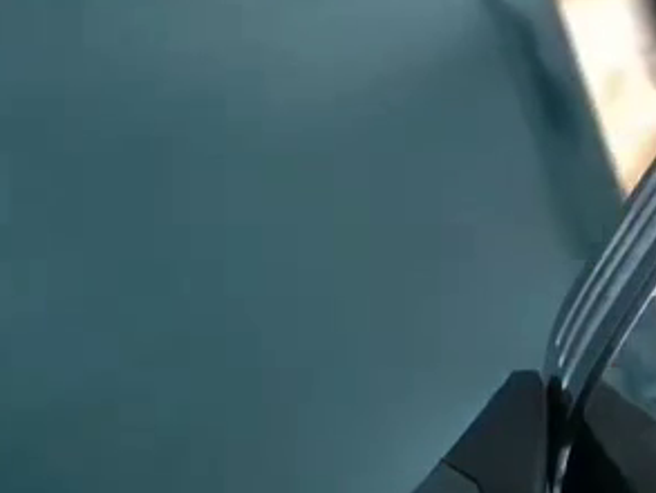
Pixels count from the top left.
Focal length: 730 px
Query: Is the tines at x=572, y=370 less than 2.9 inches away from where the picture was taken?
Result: No.
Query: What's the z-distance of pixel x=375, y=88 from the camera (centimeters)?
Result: Around 29.5 centimeters.
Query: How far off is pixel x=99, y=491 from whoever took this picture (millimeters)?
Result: Around 199 millimeters.
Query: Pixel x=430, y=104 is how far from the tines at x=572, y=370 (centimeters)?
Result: Around 23.8 centimeters.
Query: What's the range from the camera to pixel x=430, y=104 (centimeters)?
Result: Around 31.7 centimeters.
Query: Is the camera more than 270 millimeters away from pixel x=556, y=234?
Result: Yes.
